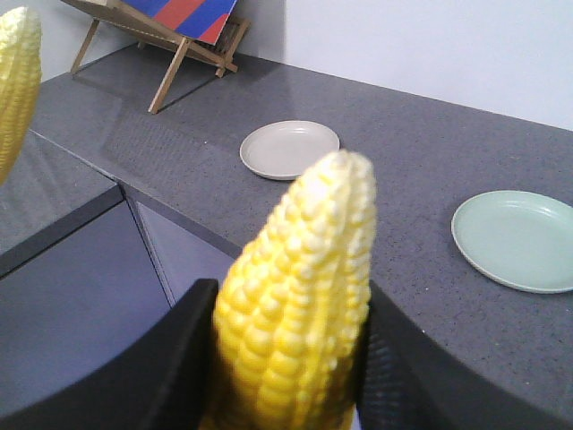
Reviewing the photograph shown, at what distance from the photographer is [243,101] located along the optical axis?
1135 millimetres

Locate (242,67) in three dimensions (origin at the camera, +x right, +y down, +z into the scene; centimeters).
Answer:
(-14.1, -39.1, 130.3)

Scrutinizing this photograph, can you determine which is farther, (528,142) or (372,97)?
(372,97)

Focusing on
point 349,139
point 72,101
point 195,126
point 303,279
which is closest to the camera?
point 303,279

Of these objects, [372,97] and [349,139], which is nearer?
[349,139]

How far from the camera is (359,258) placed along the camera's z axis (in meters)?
0.099

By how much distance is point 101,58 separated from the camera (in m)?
1.459

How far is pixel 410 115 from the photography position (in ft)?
3.302

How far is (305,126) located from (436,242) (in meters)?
0.417

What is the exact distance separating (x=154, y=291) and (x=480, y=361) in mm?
810

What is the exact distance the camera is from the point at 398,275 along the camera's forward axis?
2.116 ft

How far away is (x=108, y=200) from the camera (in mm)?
917

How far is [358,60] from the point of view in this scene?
1.143 meters

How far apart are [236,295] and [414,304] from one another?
0.549m

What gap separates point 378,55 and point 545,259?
652 mm

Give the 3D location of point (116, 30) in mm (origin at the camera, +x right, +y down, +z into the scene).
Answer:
(-572, -561, 1472)

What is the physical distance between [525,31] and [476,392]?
3.139 feet

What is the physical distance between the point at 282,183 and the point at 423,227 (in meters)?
0.275

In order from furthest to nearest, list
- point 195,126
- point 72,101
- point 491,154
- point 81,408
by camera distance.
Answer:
point 72,101 → point 195,126 → point 491,154 → point 81,408

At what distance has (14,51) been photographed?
6.27 inches

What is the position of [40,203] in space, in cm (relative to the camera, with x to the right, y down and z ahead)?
(-49.4, 0.6, 88.2)

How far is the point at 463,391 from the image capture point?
2.79 inches

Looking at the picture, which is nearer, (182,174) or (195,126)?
(182,174)
